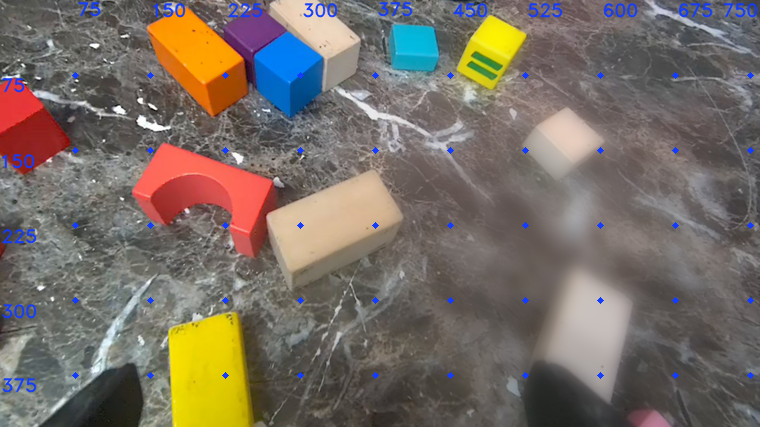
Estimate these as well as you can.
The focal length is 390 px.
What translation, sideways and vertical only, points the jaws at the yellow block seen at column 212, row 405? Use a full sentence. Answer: The end effector points straight at the yellow block seen at column 212, row 405 after shifting 4.6 cm to the left and 6.2 cm down.
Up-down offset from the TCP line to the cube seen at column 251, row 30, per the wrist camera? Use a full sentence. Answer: In the eye-in-hand camera, the up/down gap between the gripper's aim and the cube seen at column 251, row 30 is 4.8 cm up.
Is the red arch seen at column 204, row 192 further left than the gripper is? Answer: Yes
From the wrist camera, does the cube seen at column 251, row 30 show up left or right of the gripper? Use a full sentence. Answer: To line up with the cube seen at column 251, row 30, the gripper must shift left.
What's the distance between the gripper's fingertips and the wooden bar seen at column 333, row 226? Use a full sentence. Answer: From the fingertips, the distance to the wooden bar seen at column 333, row 226 comes to 9.1 cm.
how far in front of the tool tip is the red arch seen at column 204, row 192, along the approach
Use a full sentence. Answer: The forward distance from the fingertips along the gripper's pointing direction to the red arch seen at column 204, row 192 is 11.4 cm.
